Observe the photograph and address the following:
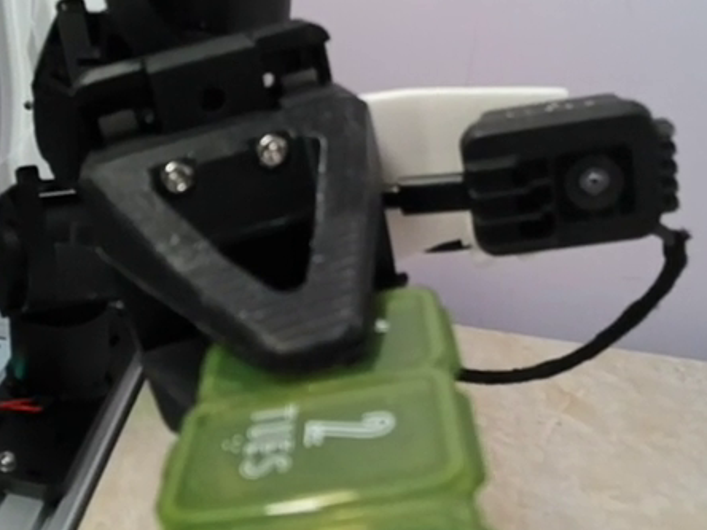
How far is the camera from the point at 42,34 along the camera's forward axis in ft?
1.07

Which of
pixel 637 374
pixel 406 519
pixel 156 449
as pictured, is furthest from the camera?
pixel 637 374

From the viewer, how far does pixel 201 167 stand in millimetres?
163

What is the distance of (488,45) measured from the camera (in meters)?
0.62

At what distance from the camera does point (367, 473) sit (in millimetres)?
92

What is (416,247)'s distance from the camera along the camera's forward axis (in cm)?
22.5

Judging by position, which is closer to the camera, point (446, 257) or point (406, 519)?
point (406, 519)

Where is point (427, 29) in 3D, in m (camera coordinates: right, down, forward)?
(0.059, -0.184, 0.620)

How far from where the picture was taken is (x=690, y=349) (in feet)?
2.43

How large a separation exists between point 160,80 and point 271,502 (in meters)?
0.11

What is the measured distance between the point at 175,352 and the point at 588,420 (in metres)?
0.45

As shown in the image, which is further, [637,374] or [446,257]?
[446,257]

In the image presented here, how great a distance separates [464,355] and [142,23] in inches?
17.72

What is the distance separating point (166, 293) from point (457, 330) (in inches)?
21.23

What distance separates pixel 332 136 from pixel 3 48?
1.071ft

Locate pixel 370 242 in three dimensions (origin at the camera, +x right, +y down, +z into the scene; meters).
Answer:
(0.003, -0.004, 0.140)

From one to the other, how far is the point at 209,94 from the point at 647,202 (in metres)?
0.11

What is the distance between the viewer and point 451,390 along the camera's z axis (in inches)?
4.22

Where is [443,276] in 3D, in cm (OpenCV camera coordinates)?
(7.9, 1.0, 71.4)

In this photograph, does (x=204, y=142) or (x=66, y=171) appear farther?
(x=66, y=171)

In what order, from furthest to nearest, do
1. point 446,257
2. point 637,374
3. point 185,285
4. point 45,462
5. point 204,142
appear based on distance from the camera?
1. point 446,257
2. point 637,374
3. point 45,462
4. point 204,142
5. point 185,285

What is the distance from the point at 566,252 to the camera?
0.70m

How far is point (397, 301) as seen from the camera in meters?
0.14
